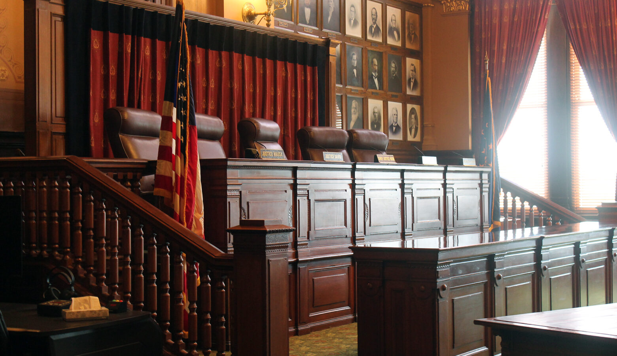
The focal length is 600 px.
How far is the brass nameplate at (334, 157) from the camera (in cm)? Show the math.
Edges: (323, 156), (343, 156)
Actual size ≈ 19.5 cm
Size in the image = 343 − 323 = 20 px
Distance = focal length × actual size / size in the image = 600 × 19.5 / 20 = 585.0 cm
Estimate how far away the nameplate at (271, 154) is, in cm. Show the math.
Edges: (259, 153), (284, 154)
Actual size ≈ 21.2 cm
Size in the image = √((284 − 259)² + (154 − 153)²) = 25 px
Distance = focal length × actual size / size in the image = 600 × 21.2 / 25 = 508.8 cm
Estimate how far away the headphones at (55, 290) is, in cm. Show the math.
Edges: (60, 266), (60, 299)
Actual size ≈ 17.9 cm
Size in the image = 299 − 266 = 33 px
Distance = focal length × actual size / size in the image = 600 × 17.9 / 33 = 325.5 cm
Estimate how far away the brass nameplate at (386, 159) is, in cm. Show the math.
Edges: (374, 158), (394, 158)
Actual size ≈ 21.3 cm
Size in the image = 394 − 374 = 20 px
Distance = focal length × actual size / size in the image = 600 × 21.3 / 20 = 639.0 cm
